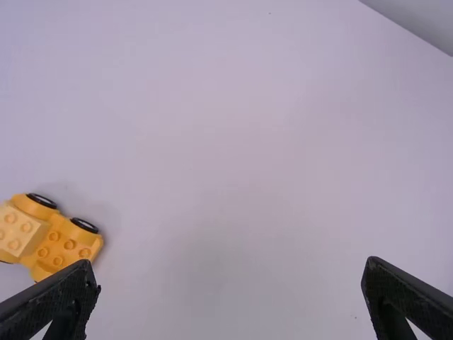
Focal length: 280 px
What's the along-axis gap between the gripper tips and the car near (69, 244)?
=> Moving straight along its axis, the tool tip reaches the level of the car near (69, 244) after 12.4 cm.
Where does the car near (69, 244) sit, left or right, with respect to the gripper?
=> From the hand's current position, the car near (69, 244) is to the left.
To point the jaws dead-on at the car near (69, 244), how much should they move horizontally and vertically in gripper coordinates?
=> The in-plane displacement from the gripper axis to the car near (69, 244) amounts to 14.3 cm to the left and 9.3 cm down.
